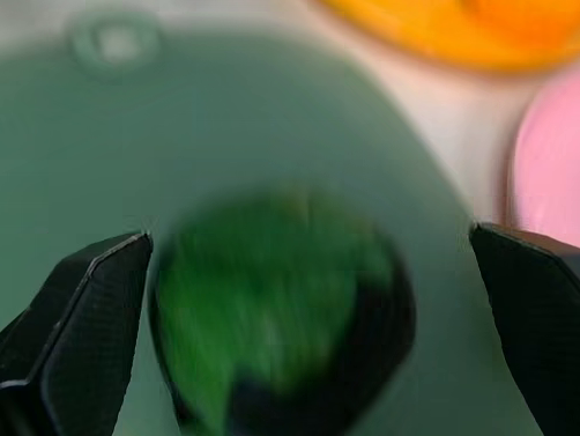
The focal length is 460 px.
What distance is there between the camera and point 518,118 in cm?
21.6

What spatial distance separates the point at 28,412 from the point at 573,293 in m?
0.078

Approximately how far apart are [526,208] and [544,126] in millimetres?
50

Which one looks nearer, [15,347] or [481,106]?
[15,347]

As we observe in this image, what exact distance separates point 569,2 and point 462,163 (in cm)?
10.5

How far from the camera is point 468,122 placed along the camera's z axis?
20.9cm

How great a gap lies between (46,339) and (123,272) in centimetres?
2.3

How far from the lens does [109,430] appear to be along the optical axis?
2.81 inches

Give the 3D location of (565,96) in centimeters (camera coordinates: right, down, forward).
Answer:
(13.0, -5.8, 22.1)

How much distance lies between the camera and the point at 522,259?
0.083 m

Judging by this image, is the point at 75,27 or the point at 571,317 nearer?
the point at 571,317

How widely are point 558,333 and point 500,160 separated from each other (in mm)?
145

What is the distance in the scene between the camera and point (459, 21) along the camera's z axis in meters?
0.235

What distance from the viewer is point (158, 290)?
0.102 m

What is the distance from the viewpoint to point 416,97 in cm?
21.2

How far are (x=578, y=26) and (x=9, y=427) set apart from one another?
28.5 centimetres

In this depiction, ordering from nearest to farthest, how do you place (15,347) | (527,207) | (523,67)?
(15,347) → (527,207) → (523,67)

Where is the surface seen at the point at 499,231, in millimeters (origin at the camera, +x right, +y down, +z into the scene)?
(42, 3, 93)

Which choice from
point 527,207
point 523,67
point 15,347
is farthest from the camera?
point 523,67

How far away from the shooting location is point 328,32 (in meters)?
0.224

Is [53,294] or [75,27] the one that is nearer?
[53,294]

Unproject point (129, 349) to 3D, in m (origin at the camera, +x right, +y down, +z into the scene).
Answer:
(-0.030, 0.024, 0.083)

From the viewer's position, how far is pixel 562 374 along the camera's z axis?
0.072 m
